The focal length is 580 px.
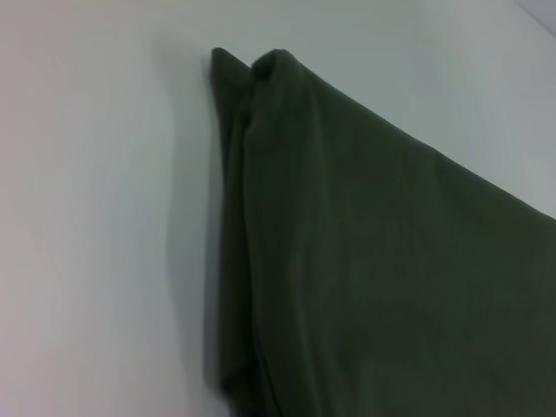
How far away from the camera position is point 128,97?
251 millimetres

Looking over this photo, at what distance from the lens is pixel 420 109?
1.482 feet

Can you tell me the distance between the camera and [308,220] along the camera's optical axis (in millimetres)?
273

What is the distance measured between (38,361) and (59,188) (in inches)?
2.47

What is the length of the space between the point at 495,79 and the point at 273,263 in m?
0.476

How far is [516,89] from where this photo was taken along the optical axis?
0.659 m

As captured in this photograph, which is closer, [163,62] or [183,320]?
[183,320]

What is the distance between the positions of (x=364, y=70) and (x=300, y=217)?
0.195 metres

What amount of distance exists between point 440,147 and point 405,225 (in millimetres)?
123

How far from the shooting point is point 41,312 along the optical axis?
0.174 metres

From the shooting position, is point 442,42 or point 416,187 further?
point 442,42

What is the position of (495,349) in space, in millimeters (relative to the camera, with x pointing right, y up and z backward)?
(118, -76, -322)

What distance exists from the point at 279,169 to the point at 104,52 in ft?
0.313

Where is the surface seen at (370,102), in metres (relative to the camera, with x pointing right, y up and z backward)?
(0.063, 0.072, -0.400)

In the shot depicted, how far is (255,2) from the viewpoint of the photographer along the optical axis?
0.376 m

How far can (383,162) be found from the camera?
1.172ft

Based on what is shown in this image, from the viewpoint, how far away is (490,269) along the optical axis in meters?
0.369

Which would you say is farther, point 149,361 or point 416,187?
point 416,187

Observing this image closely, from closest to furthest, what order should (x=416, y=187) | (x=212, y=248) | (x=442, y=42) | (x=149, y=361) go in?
(x=149, y=361), (x=212, y=248), (x=416, y=187), (x=442, y=42)

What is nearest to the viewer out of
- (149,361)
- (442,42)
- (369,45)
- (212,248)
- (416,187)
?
(149,361)

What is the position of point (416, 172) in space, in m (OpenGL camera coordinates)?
(0.088, 0.023, -0.374)

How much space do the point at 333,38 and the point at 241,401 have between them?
0.293 m

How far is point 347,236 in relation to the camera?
0.954ft
